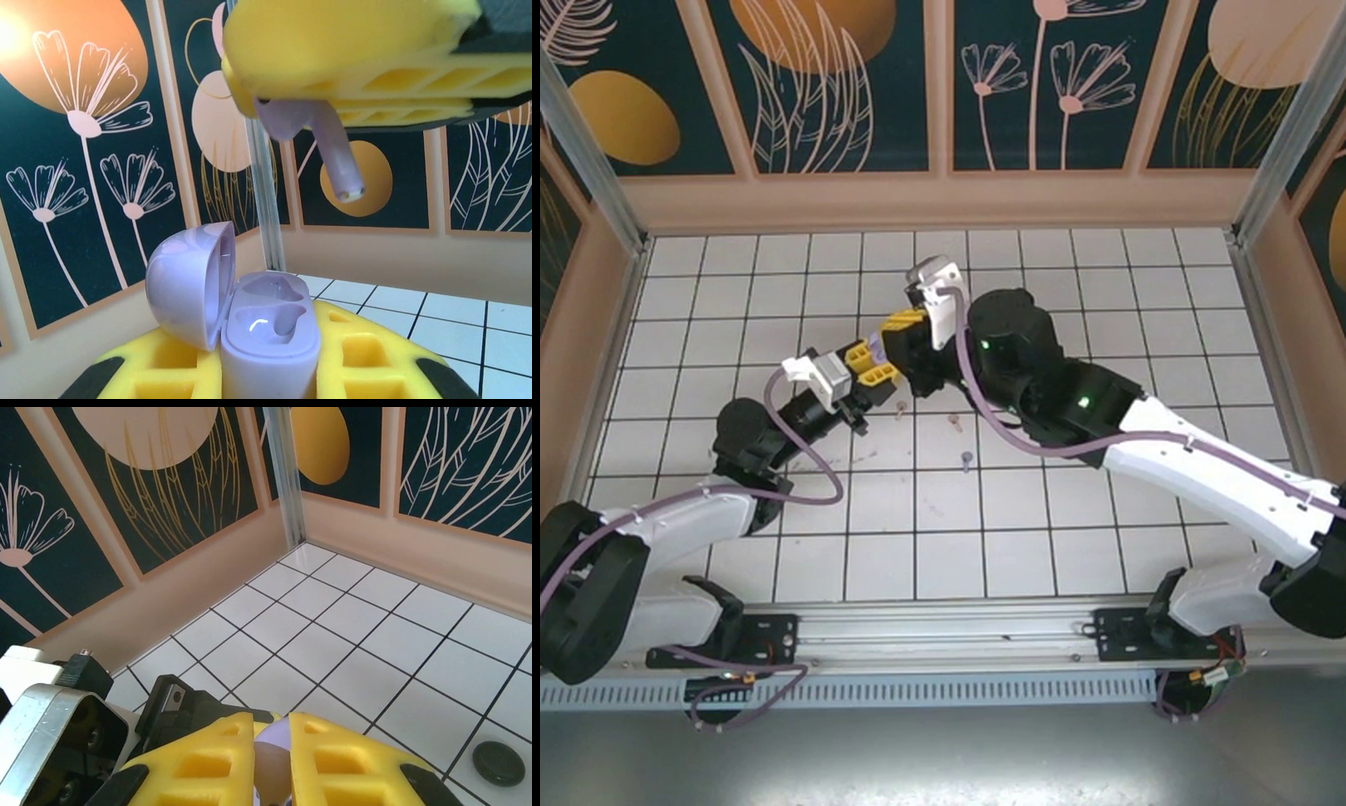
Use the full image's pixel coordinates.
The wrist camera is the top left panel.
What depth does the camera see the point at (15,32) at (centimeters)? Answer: Around 46.9 cm.
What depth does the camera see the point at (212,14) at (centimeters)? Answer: Around 78.5 cm.
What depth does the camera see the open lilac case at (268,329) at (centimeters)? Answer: Around 6.9 cm.
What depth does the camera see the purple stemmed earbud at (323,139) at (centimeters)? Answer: Around 6.6 cm.
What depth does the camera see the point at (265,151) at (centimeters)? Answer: Around 88.7 cm.
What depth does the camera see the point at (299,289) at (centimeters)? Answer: Around 8.1 cm.
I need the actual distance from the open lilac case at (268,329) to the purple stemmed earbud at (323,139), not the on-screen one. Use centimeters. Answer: Around 4.1 cm.
